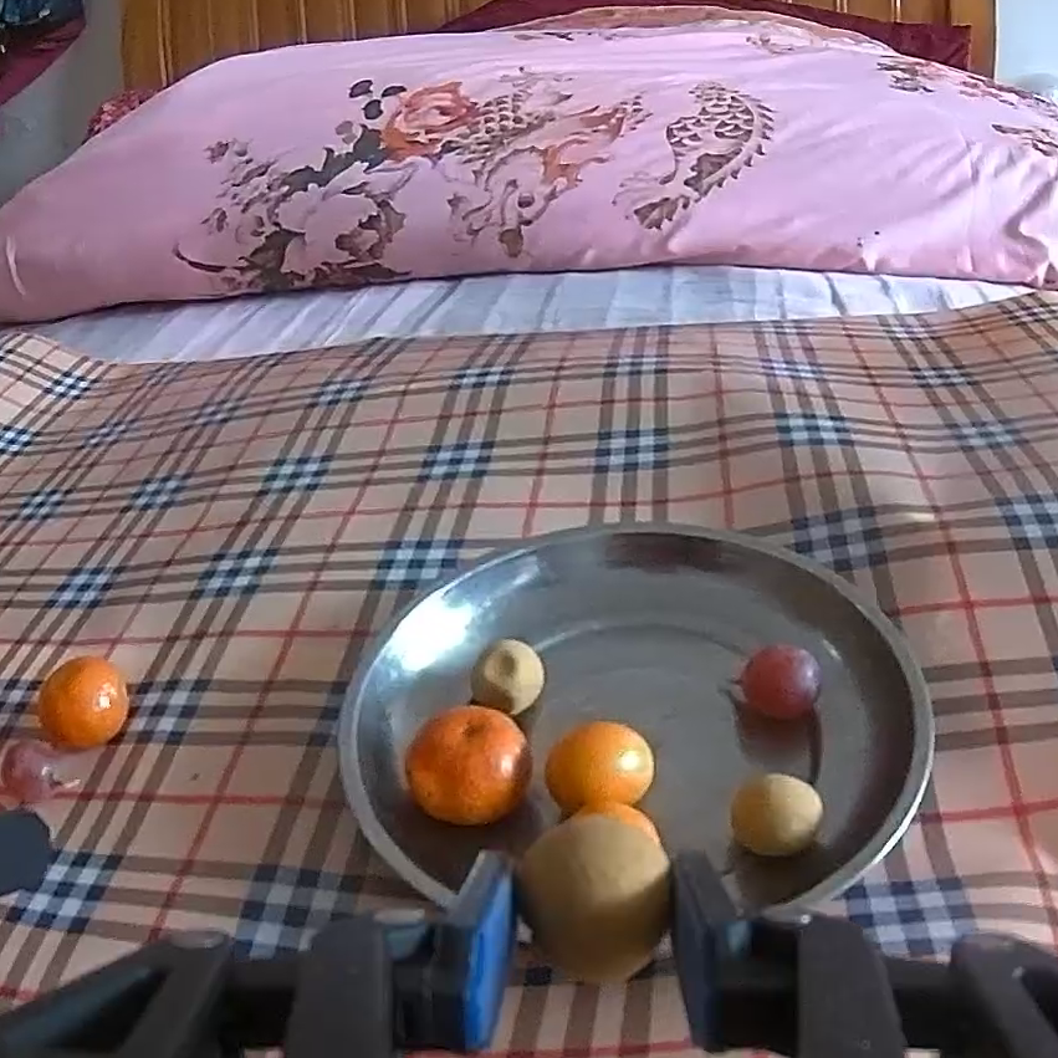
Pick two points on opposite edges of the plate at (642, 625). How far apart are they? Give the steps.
Real size ≈ 21.1 cm
Edges: (345, 709), (932, 723)
Apparent size = √((932 − 345)² + (723 − 709)²) = 587 px
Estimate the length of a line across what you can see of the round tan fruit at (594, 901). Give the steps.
Real size ≈ 2.4 cm
Edges: (594, 816), (594, 982)
Apparent size = 982 − 816 = 166 px
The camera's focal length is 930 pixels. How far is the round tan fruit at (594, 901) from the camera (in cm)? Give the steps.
Distance = focal length × real size ÷ apparent size = 930 × 2.4 ÷ 166 = 13.4 cm
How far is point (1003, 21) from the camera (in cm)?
155.1
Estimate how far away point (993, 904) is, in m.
0.271
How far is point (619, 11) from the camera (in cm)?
140.4
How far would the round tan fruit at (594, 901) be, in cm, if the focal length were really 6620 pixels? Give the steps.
Distance = focal length × real size ÷ apparent size = 6620 × 2.4 ÷ 166 = 95.7 cm
